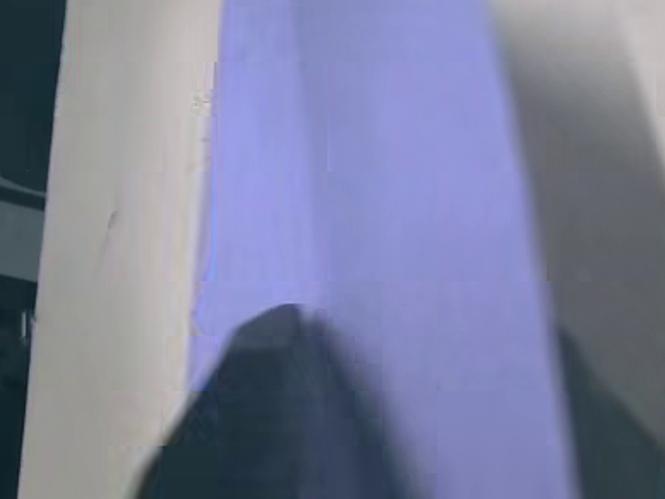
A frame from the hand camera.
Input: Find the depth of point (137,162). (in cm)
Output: 19.9cm
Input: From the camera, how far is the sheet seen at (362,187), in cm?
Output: 9.1cm
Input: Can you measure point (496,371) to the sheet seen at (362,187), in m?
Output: 0.031m
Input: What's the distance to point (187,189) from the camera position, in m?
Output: 0.180m
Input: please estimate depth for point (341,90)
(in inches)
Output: 3.8in
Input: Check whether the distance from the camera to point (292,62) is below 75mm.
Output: no
